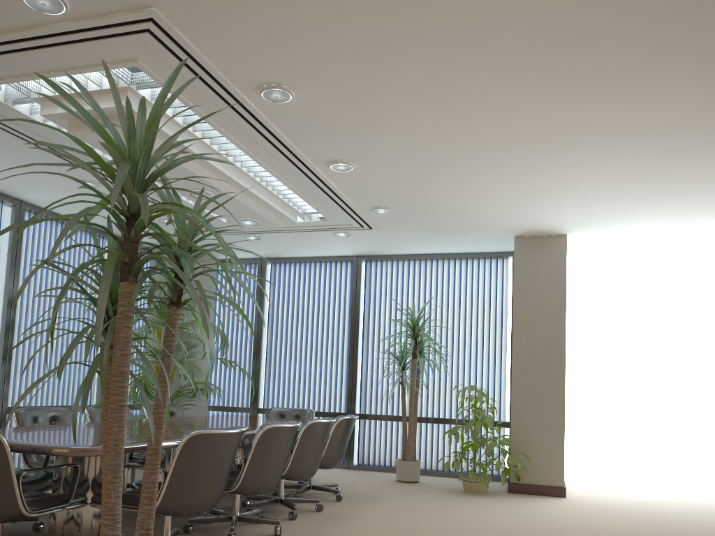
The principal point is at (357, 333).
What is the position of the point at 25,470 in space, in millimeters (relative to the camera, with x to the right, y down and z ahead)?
(-1816, 751, 3368)

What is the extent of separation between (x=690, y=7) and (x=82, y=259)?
23.3 feet

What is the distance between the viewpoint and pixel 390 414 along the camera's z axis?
8.62 meters

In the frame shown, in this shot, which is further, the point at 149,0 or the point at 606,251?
the point at 606,251

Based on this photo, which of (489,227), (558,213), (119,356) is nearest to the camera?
(119,356)

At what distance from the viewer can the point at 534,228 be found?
278 inches

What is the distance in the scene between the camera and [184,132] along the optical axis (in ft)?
15.5

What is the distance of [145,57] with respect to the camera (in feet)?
12.0

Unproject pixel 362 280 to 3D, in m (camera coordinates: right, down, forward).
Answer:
(0.08, -0.77, 8.92)

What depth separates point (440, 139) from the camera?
15.3 ft

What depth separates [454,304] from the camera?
8564 mm

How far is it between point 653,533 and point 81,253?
707 centimetres

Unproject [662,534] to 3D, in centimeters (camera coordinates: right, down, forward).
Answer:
(261, 172, 528)

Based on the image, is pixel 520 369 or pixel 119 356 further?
pixel 520 369

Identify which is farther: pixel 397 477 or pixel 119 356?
pixel 397 477

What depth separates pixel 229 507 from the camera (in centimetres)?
564

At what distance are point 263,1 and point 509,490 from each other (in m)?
5.80

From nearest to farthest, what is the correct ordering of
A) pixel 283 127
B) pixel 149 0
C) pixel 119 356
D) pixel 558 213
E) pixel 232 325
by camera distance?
1. pixel 119 356
2. pixel 149 0
3. pixel 283 127
4. pixel 558 213
5. pixel 232 325

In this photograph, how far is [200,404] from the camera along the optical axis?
9.10m

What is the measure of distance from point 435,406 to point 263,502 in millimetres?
3638

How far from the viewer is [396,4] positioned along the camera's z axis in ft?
10.0

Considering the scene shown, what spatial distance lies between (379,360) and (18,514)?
231 inches

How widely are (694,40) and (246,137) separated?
3.04 metres
